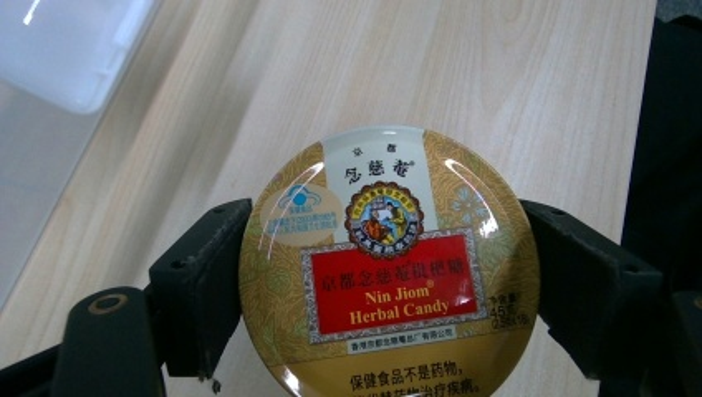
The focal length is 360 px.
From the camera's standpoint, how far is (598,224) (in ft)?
0.52

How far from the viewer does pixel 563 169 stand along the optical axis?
6.45 inches

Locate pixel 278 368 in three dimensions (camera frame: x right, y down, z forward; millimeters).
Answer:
(-15, 36, 76)

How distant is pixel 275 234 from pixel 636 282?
0.228 ft

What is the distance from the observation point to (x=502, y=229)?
0.08 m

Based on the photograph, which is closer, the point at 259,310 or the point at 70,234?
the point at 259,310

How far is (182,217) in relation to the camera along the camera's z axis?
15.5 cm

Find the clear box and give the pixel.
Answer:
(67, 50)

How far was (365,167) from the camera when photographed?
0.08 m

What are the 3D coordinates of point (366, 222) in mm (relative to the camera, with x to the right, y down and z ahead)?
(3, 5, 80)

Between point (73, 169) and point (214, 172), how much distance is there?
0.204ft

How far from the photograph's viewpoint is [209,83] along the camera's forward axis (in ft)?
0.55

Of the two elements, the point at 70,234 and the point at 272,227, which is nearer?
the point at 272,227

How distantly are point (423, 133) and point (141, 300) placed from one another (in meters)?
0.07

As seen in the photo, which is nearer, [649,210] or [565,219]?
[565,219]

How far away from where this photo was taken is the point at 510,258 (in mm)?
80

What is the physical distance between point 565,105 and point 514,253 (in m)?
0.12

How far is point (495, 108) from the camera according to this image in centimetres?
16.9
